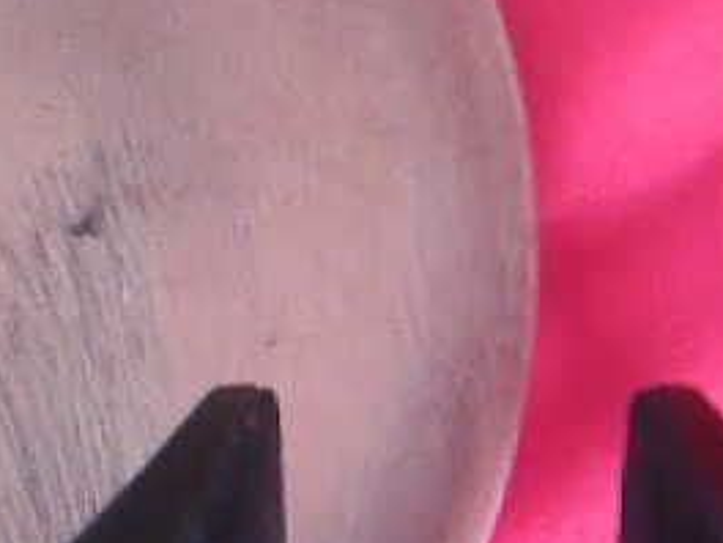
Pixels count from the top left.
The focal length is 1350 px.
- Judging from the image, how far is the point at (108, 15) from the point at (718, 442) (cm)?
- 9 cm
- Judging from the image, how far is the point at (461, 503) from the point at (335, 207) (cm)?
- 3 cm
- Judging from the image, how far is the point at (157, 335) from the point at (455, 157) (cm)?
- 4 cm
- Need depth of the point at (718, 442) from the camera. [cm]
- 10 cm
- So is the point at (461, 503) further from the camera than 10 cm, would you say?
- yes
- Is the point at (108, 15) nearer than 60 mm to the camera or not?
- no
